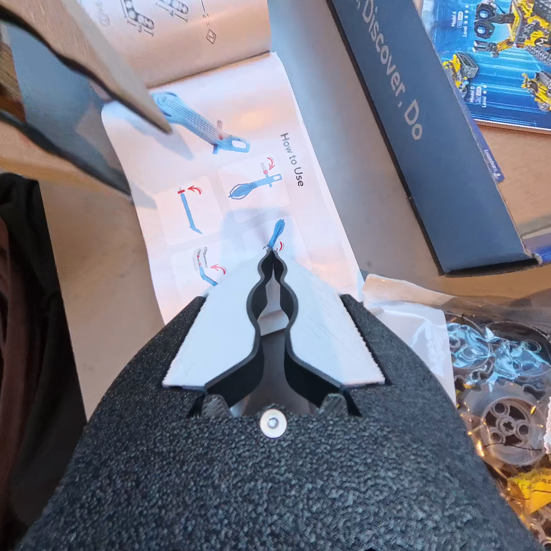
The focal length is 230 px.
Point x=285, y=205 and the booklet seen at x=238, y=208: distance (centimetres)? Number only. 3.3
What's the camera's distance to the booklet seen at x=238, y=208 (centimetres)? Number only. 16.2
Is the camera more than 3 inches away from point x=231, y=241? Yes.
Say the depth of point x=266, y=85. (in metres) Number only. 0.170
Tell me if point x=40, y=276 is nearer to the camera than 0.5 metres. Yes.
